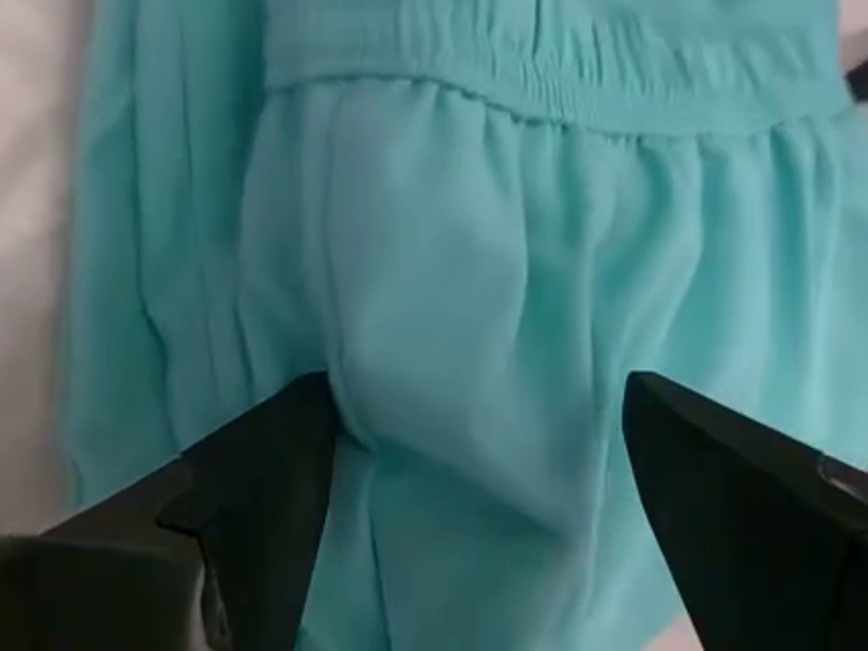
For the turquoise cloth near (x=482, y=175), give the up-or-down offset from the gripper's boresight in the wrist image. Reply in plain English. From the hand camera's perspective, the turquoise cloth is offset from the gripper centerline by 3.5 centimetres up.
I need to line up with the turquoise cloth. How far sideways? Reply in plain English. The side-to-side move that centers the gripper on the turquoise cloth is 0.1 centimetres right.
Given the gripper's current pointing direction, how far ahead of the fingertips is the turquoise cloth? Reply in plain English. Counting only the direction the gripper points, the turquoise cloth is ahead of the jaw tips by 2.0 centimetres.
